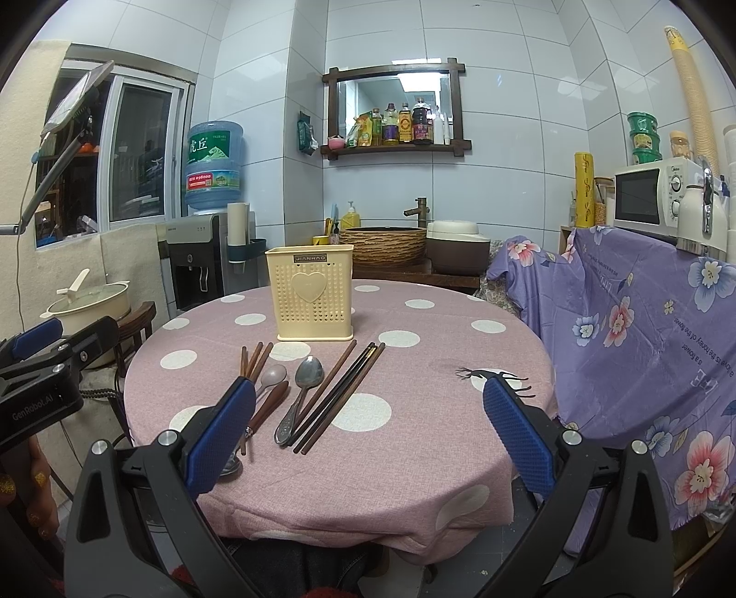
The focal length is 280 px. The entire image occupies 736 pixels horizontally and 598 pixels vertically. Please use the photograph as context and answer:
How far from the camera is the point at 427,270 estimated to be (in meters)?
1.026

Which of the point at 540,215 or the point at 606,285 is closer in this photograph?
the point at 606,285

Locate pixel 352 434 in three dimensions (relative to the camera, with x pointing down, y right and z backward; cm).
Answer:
(13.8, -1.6, -26.1)

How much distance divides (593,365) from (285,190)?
1.345 meters

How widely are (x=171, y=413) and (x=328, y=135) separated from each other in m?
1.493

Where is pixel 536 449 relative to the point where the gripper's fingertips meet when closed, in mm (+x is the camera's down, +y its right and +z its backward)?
(9, 49, 65)

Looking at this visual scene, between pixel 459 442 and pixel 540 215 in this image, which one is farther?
pixel 540 215

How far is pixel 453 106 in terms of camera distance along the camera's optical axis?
113.2cm

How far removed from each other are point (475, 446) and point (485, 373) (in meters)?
0.145

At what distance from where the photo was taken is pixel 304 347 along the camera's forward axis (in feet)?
1.470

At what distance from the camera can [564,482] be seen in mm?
46

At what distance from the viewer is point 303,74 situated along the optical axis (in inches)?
41.83

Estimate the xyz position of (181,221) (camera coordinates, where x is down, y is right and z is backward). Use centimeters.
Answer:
(-30.9, -76.3, -94.4)

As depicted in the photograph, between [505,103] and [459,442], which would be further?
[505,103]

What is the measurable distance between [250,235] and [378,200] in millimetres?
667

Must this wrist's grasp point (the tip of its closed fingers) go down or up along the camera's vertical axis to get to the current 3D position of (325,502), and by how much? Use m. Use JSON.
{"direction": "down", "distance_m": 0.126}

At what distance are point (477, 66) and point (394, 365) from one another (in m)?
1.559

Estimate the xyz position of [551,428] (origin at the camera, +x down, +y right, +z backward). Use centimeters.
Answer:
(4.2, 5.8, -6.9)

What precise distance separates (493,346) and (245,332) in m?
0.450

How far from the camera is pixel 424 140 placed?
3.779 ft

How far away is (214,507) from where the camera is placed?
0.533 feet

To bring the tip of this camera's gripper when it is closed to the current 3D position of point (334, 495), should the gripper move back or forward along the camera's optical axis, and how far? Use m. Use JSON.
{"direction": "forward", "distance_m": 0.058}

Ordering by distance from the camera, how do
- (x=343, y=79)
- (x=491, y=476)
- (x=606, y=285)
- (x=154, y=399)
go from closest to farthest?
(x=491, y=476) < (x=154, y=399) < (x=606, y=285) < (x=343, y=79)

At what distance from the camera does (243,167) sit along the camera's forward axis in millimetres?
1123

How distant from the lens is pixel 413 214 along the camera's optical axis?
126.9 centimetres

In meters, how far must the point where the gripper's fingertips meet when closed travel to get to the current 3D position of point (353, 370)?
0.256

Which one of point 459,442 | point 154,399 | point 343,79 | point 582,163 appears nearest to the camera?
point 459,442
